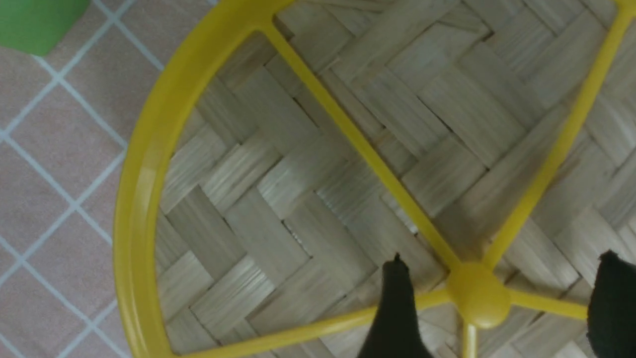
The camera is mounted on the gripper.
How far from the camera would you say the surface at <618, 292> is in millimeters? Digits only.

109

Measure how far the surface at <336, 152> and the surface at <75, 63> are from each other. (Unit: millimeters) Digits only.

132

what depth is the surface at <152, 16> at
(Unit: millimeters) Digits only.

211

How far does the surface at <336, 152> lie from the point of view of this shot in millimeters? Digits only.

196

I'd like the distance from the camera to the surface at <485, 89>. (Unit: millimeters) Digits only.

194

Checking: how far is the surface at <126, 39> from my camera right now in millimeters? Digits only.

212

